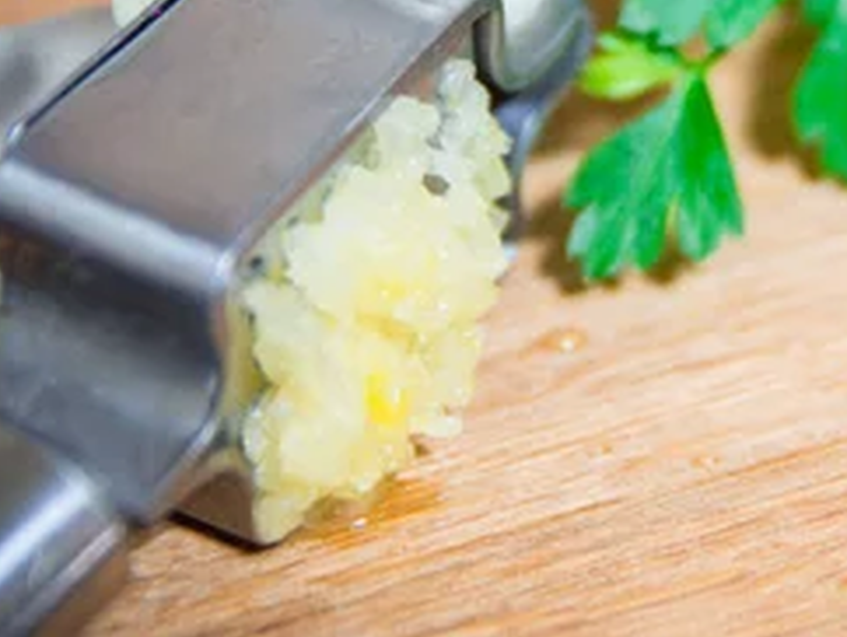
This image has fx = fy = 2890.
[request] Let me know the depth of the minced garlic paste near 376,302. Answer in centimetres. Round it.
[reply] Around 16 cm
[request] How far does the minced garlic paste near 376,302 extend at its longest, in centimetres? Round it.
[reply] Around 3 cm
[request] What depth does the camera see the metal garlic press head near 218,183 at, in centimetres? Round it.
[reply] Around 16 cm
